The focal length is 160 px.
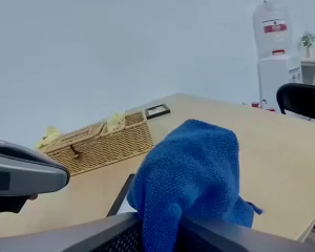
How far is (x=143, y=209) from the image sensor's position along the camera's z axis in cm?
9.3

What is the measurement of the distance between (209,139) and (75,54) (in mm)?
1028

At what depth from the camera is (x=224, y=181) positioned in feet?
0.331

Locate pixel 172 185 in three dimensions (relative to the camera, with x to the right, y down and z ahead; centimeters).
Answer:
(0.9, 3.6, 9.2)

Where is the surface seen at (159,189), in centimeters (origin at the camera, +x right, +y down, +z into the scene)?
(0.2, 3.8, 9.1)

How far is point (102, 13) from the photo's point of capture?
2.777ft

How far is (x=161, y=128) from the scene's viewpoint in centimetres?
58.2

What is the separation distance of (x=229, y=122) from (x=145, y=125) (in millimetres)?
260

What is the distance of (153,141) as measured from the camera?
1.647ft

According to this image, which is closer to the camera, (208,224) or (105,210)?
(208,224)

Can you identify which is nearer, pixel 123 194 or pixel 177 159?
pixel 177 159

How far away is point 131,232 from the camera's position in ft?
0.265

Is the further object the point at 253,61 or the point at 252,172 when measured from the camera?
the point at 253,61

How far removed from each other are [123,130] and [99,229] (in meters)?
0.350

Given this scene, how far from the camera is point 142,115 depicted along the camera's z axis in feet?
1.604

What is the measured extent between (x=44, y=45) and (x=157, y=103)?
2.557ft

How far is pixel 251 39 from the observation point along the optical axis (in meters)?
1.231
